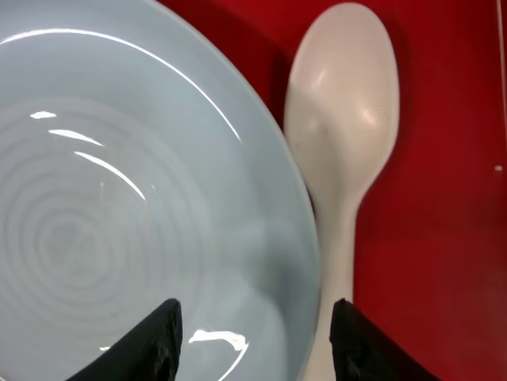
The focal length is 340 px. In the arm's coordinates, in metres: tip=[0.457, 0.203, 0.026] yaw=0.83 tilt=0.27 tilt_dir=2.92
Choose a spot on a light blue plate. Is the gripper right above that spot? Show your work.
Light blue plate: at (115, 200)
Going straight down, the gripper lands at: (267, 272)
Error right in the picture ≈ -0.058 m
Error up in the picture ≈ 0.023 m
Picture right, in the arm's axes = (cos(yaw), sin(yaw)) = (cos(0.83), sin(0.83)) = (0.675, 0.738)
Picture up, in the arm's axes = (-sin(yaw), cos(yaw)) = (-0.738, 0.675)
Move = error right × picture right + error up × picture up = -0.058 × (0.675, 0.738) + 0.023 × (-0.738, 0.675) = (-0.056, -0.027) m
Target = tip + move = (0.457, 0.203) + (-0.056, -0.027) = (0.401, 0.176) m
Distance to move = √((-0.056)² + (-0.027)²) = 0.062 m
Lined up (within 0.02 m)? 0.062 ≥ 0.02, so no
